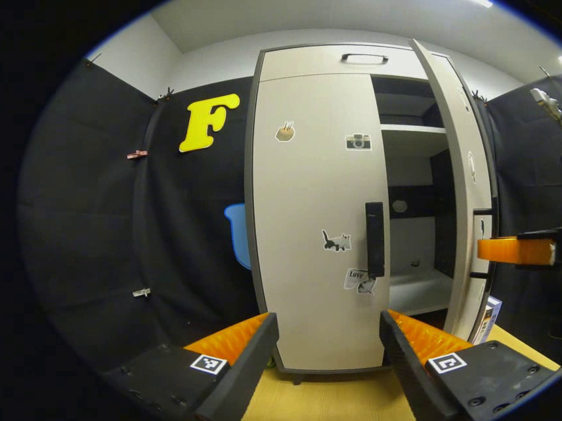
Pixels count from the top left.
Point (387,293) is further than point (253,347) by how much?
Looks like 236 mm.
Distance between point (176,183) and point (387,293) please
The distance is about 903 mm.
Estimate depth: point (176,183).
Somewhere near 854 mm.
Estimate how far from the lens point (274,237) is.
That's 387 mm.
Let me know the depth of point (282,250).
It's about 384 mm away.
